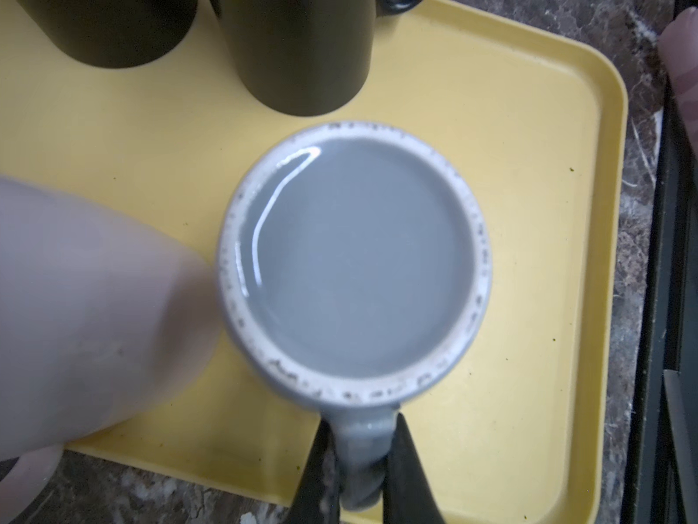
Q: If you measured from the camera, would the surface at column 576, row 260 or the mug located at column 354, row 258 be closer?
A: the mug located at column 354, row 258
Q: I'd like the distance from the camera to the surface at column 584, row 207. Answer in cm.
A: 17.3 cm
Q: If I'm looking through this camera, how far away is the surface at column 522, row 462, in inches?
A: 5.7 in
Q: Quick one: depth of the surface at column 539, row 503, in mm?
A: 142 mm
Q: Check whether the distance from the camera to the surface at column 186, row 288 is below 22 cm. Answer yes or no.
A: yes
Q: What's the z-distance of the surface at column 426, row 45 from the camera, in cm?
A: 18.7 cm
